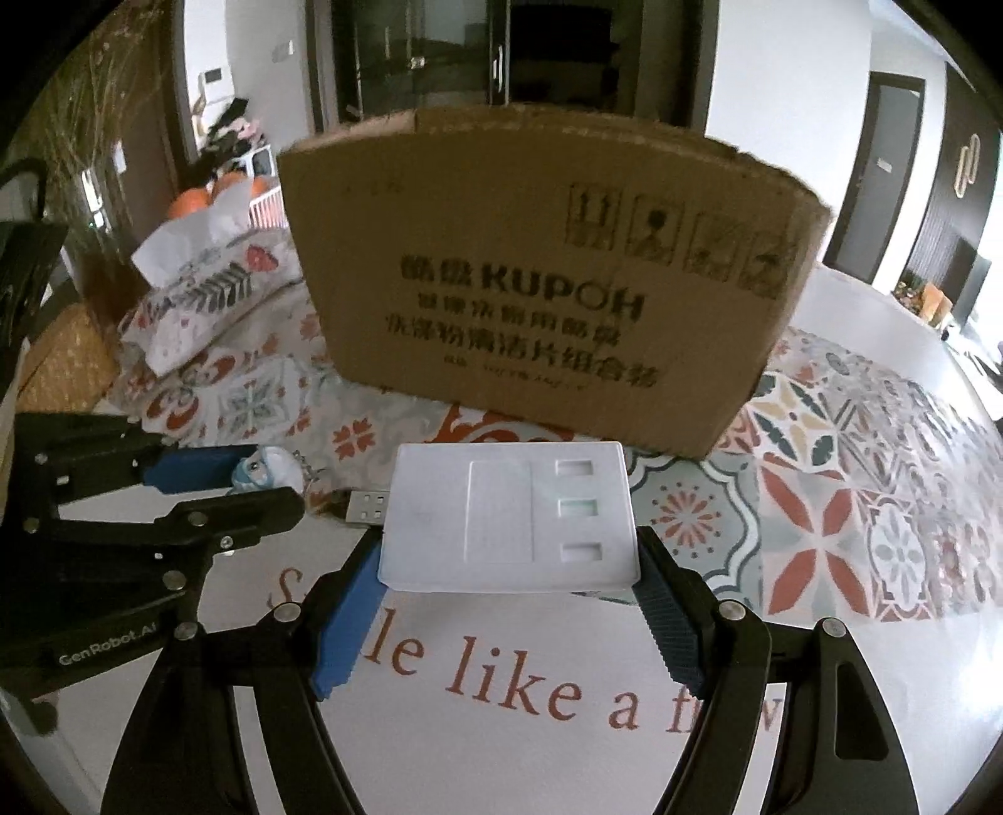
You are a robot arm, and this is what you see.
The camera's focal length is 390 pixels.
If the cardboard box at pixel [552, 283] were laid flat and centered on top of the flat white plastic USB hub, would it overhang the edges?
Answer: yes
Would a sleeve tailored to the flat white plastic USB hub be too loose on the cardboard box at pixel [552, 283]?
Answer: no
